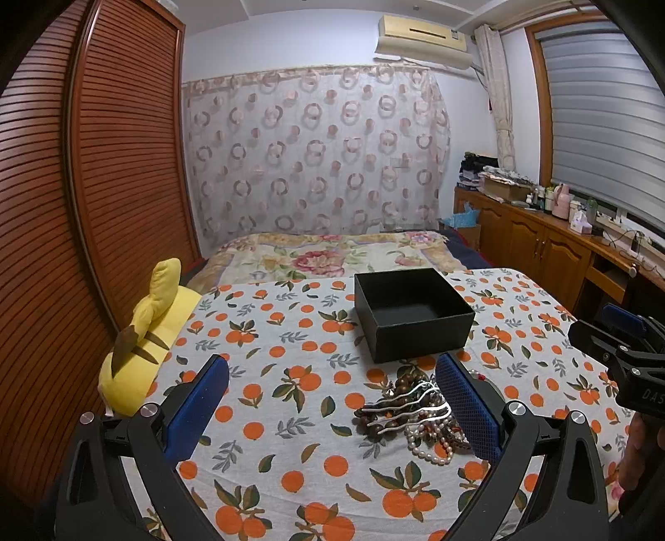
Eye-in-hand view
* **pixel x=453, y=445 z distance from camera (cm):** 18
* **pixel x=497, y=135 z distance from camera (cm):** 163
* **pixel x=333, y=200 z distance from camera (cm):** 212
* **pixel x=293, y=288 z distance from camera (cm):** 46
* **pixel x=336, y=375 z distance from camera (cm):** 28
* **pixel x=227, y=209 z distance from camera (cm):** 205
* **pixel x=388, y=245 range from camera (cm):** 141
